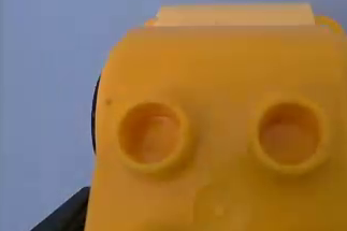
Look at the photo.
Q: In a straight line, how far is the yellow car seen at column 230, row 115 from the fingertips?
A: 4.0 centimeters
